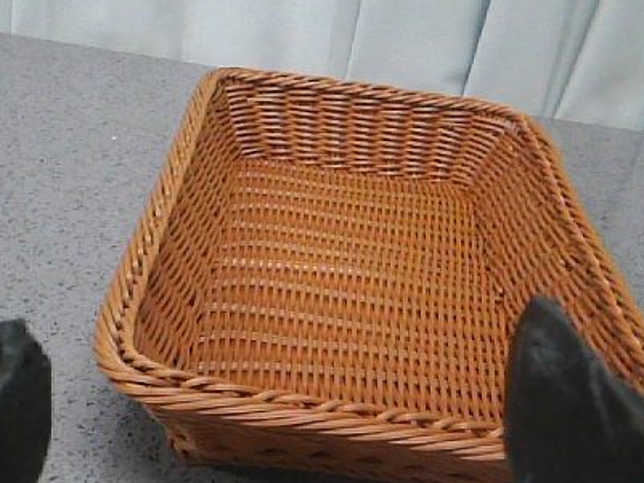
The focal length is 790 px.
How far away from the viewer does the point at (x=2, y=352) sit?
(A) 0.094 metres (B) 0.163 metres
A
Between the point at (x=95, y=281) and the point at (x=546, y=474), which is nearer the lens?
(A) the point at (x=95, y=281) (B) the point at (x=546, y=474)
B
At what distance from the camera does the brown basket seen at (x=346, y=292) appear?
(A) 0.212 metres (B) 0.450 metres
B
Compute the depth of the point at (x=204, y=95) in camera coordinates.
(A) 0.227 metres (B) 0.519 metres (C) 0.150 metres (D) 0.343 metres
B
Not the pixel distance, the real one: how far is the point at (x=95, y=281) from the brown basket seen at (x=346, y=292)?
(A) 0.141 metres (B) 0.216 metres (C) 0.060 metres (D) 0.092 metres
A
